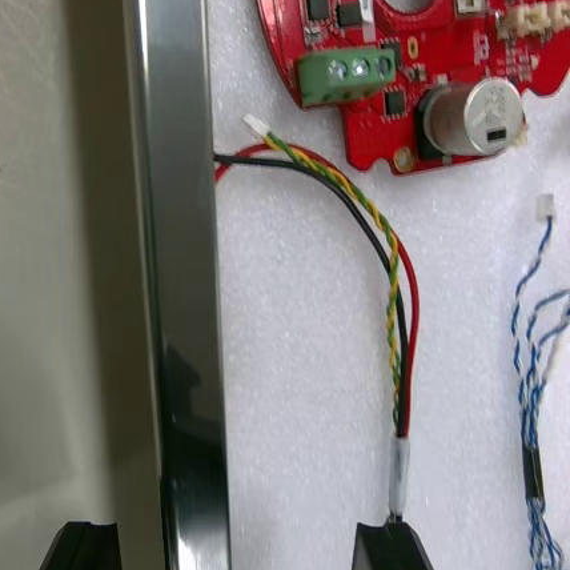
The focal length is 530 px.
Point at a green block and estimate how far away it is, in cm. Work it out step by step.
Location: (349, 75)
Endpoints: (298, 81), (396, 69)
Apparent size = √((396 − 298)² + (81 − 69)²) = 99 px
Real size ≈ 2.0 cm
Distance from the camera = focal length × real size ÷ apparent size = 530 × 2.0 ÷ 99 = 10.7 cm
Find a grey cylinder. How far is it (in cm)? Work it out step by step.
Location: (470, 119)
Endpoints: (466, 84), (473, 156)
Apparent size = √((473 − 466)² + (156 − 84)²) = 72 px
Real size ≈ 1.6 cm
Distance from the camera = focal length × real size ÷ apparent size = 530 × 1.6 ÷ 72 = 11.8 cm
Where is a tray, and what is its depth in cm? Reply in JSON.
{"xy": [179, 191], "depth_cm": 8.6}
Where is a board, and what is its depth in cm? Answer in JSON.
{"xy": [397, 4], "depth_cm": 12.1}
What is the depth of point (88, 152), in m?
0.105
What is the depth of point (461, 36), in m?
0.123
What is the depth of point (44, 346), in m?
0.107
